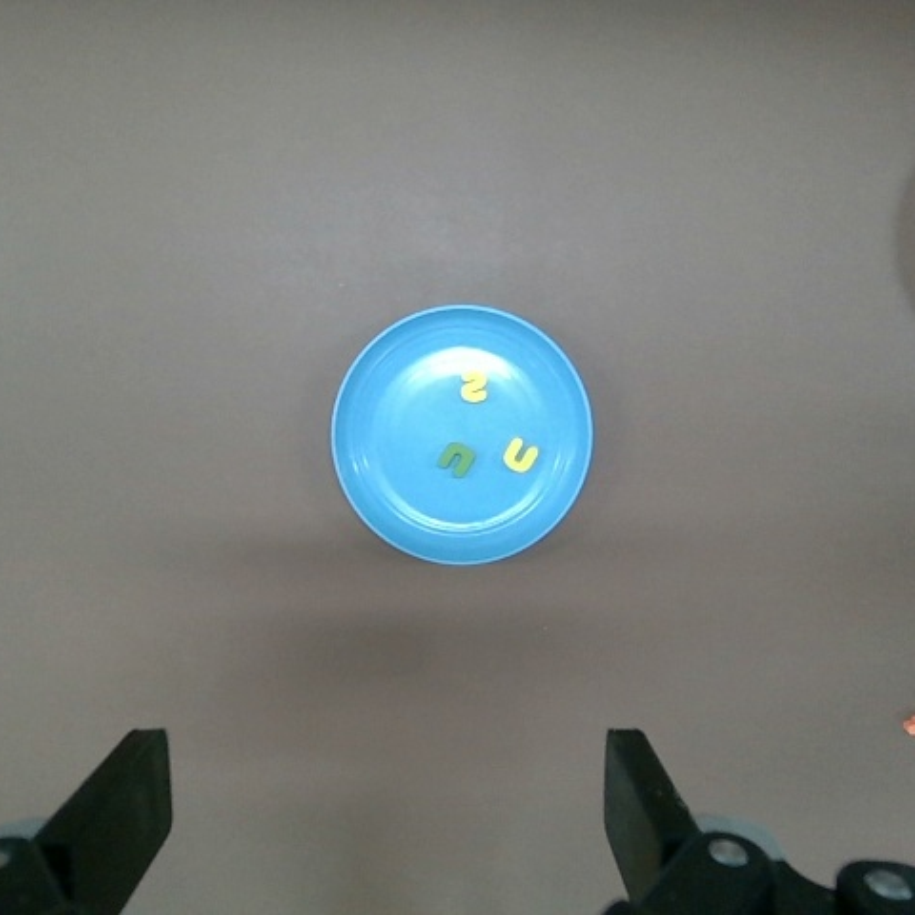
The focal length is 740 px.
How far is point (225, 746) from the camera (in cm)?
61.4
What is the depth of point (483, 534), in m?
0.583
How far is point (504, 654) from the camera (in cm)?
60.9
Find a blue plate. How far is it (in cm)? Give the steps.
Position in the image: (462, 414)
Opposite edges: (332, 434), (591, 434)
Size in the image = 591 - 332 = 259 px
Actual size ≈ 19.7 cm
Depth = focal length × actual size / size in the image = 740 × 19.7 / 259 = 56.3 cm
